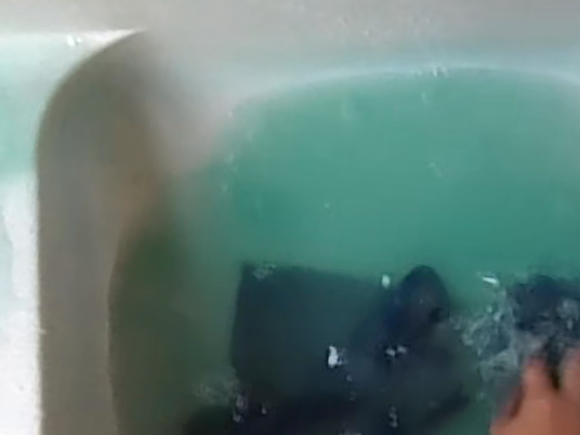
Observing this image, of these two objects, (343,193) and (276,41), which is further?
(343,193)

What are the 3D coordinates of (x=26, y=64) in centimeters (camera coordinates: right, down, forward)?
(-15.9, -9.3, 46.2)

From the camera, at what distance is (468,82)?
0.57m

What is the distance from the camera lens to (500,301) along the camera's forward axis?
0.57m

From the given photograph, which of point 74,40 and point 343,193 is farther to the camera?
point 343,193

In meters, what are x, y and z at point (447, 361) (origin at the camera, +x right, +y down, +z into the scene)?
(0.120, 0.109, 0.571)

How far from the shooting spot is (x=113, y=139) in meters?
0.54

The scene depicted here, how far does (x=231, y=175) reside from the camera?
0.55m

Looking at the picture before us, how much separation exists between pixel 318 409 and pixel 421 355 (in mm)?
88

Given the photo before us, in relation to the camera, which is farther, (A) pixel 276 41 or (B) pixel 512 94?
(B) pixel 512 94

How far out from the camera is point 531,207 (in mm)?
575

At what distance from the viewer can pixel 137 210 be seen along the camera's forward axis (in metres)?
0.55

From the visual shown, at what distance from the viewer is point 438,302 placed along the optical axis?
0.58 metres

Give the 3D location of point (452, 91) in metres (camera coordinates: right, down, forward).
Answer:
(0.125, -0.096, 0.571)

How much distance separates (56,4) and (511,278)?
1.229ft

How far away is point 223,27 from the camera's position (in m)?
0.47

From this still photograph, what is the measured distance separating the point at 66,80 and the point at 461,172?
29.5cm

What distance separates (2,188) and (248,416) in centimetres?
23.0

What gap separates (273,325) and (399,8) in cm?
24.0

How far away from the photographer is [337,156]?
0.56 m

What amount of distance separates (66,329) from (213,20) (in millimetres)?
210
